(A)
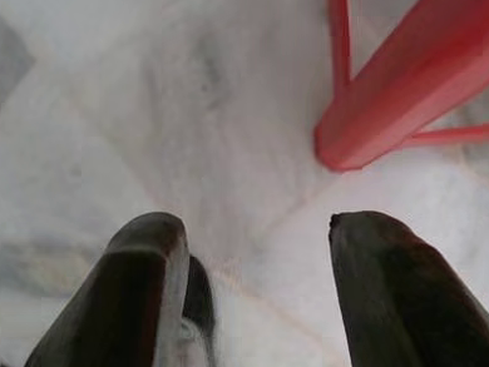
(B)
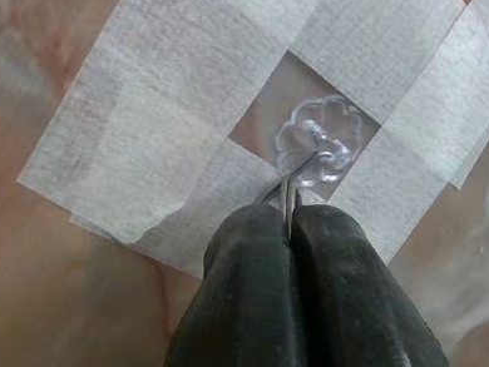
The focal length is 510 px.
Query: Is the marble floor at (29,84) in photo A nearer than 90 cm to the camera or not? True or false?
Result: true
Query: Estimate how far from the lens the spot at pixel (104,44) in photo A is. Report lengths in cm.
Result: 66.1 cm
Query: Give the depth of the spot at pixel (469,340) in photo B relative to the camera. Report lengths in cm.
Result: 18.5 cm
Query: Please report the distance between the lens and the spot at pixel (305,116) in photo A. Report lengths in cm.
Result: 65.3 cm
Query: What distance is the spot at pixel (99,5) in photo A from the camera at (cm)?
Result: 66.6 cm
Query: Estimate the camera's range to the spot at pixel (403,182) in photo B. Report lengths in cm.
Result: 13.6 cm
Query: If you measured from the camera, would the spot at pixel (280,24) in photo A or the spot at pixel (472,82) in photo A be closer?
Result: the spot at pixel (472,82) in photo A
